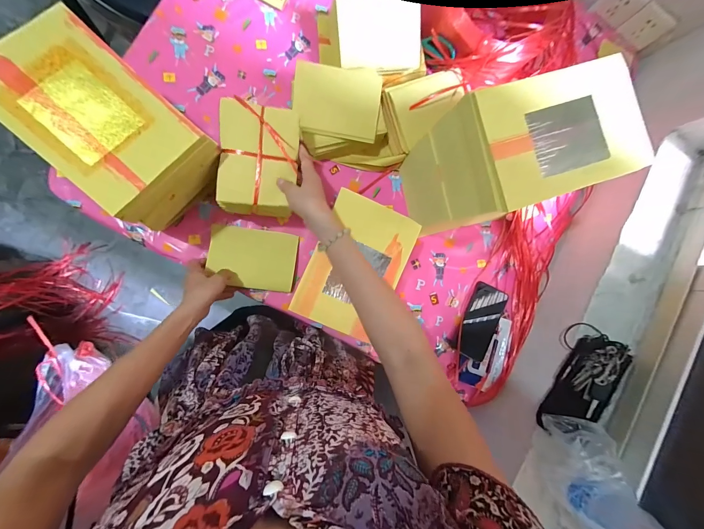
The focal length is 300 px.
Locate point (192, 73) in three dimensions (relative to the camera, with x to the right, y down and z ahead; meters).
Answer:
(-0.312, -0.373, 0.587)

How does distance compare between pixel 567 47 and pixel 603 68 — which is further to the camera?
pixel 567 47

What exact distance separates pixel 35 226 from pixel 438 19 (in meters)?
1.507

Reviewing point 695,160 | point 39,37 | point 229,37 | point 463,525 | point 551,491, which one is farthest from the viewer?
point 695,160

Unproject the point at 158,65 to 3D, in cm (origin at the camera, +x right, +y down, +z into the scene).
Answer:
(-36.7, -37.9, 57.2)

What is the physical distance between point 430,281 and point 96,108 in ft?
2.075

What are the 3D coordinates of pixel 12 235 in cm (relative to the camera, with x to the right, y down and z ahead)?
(-134.1, -11.3, 118.8)

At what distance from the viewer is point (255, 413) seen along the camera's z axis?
0.867 feet

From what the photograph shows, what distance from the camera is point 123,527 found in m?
0.175

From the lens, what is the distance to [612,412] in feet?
1.827

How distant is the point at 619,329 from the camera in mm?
590

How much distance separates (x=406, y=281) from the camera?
667 mm

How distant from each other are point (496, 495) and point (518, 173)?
355mm

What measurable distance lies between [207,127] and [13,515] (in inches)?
23.45

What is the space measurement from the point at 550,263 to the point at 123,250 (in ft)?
4.964

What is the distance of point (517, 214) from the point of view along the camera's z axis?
2.270 feet

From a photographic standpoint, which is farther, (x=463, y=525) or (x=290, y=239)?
(x=290, y=239)

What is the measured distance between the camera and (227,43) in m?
0.605

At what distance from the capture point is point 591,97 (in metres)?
0.424

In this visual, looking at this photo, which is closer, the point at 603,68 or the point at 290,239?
the point at 603,68

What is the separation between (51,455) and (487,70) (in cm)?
87.6

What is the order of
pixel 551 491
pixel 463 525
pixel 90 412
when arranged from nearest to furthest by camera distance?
pixel 463 525 → pixel 90 412 → pixel 551 491

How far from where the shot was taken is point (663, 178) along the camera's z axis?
647 millimetres
